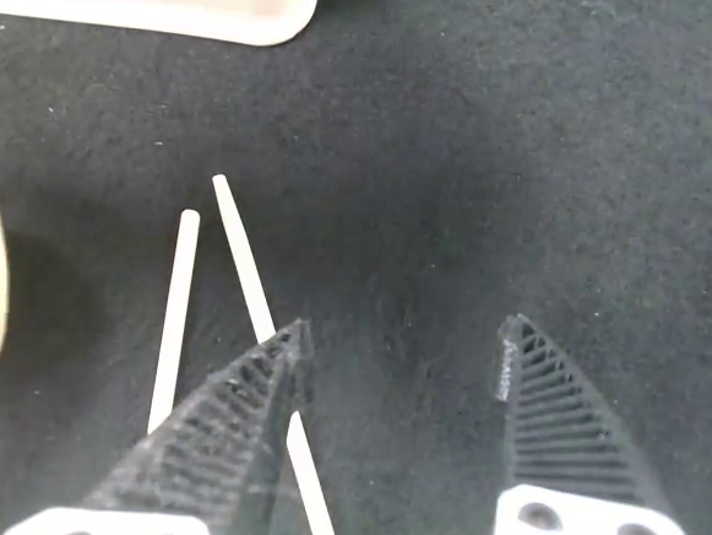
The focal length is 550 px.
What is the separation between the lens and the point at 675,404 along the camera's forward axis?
17.0 cm

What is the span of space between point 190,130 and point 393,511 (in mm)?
132

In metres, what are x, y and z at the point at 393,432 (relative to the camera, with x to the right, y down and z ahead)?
(0.011, 0.049, 0.166)

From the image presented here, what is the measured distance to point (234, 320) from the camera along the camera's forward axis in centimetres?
16.9

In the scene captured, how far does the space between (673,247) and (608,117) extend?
47 mm

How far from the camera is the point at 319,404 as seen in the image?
16.6 centimetres

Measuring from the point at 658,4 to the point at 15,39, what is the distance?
0.215 m

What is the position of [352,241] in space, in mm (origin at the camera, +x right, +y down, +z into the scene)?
(-1, -8, 174)

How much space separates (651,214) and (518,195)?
0.043m

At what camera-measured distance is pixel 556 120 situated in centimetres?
18.3

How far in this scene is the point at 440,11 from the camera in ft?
0.615

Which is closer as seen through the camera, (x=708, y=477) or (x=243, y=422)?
(x=243, y=422)

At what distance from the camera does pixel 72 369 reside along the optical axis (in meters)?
0.166

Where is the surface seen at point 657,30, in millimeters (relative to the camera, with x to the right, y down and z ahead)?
(102, -80, 189)

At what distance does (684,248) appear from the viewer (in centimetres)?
17.8

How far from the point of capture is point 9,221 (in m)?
0.172

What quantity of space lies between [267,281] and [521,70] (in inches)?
4.27

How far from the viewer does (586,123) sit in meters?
0.183

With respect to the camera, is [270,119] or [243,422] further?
[270,119]

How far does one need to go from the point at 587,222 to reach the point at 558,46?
61 millimetres
